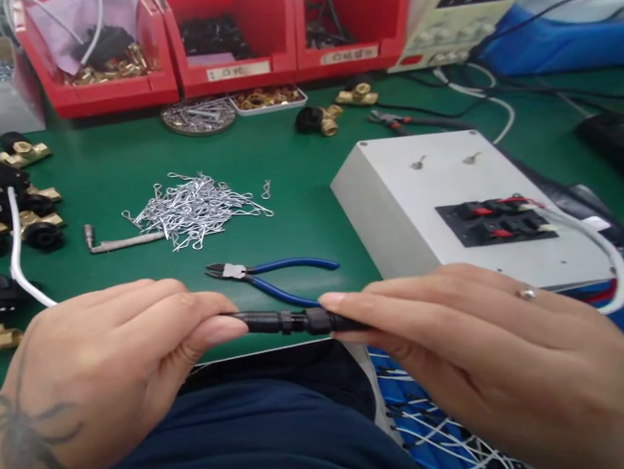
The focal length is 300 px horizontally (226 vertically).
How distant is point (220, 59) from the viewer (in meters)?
0.483

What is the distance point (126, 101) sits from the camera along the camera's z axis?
34.8cm

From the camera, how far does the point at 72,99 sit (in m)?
0.312

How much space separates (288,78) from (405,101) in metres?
0.187

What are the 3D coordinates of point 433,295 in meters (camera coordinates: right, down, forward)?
(0.039, 0.029, 0.123)

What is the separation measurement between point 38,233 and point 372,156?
0.324 metres

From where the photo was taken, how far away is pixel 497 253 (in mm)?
273

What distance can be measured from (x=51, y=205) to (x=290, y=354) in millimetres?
344

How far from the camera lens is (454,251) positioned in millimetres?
267

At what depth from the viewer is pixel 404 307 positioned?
0.118m

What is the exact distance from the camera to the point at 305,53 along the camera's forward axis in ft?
1.459

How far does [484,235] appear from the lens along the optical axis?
0.274 metres

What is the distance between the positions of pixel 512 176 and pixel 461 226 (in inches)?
3.61

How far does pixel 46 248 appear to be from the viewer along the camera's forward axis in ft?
0.753

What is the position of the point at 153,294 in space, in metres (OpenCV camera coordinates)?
(-0.061, 0.031, 0.105)

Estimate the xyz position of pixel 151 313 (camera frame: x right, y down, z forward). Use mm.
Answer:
(-55, 37, 93)
